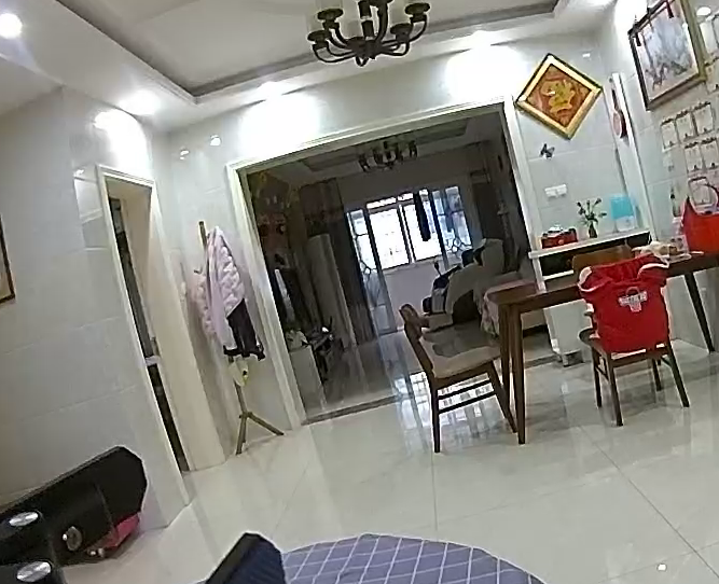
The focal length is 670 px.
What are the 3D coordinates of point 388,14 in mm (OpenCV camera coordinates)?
(82, -1362, 3087)

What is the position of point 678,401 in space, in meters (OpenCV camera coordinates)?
(1.591, 0.545, 3.035)

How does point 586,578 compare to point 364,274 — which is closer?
point 586,578

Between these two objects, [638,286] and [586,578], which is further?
[638,286]

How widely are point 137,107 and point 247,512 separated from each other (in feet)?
8.894

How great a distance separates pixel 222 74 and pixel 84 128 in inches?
47.89

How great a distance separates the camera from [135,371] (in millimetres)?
3574

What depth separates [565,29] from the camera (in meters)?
4.571

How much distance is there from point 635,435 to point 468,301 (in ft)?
8.330

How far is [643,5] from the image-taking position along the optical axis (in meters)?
3.572

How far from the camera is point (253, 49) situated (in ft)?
13.676

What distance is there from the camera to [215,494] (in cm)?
378.6

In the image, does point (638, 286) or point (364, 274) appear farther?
point (364, 274)

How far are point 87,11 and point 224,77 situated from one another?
64.46 inches

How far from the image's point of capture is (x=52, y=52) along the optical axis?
2983 mm

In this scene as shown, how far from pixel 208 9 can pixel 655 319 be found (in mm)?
2844

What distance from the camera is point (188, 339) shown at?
4440 mm

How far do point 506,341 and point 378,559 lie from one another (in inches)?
100.91

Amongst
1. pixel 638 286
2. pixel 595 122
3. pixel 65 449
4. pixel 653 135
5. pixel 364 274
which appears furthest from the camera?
pixel 364 274

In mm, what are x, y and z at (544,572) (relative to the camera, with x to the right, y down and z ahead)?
(535, 854, 1834)

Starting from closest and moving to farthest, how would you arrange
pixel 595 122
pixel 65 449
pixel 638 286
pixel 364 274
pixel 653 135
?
pixel 638 286, pixel 65 449, pixel 653 135, pixel 595 122, pixel 364 274

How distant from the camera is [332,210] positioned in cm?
541.0

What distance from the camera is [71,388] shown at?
3363 millimetres
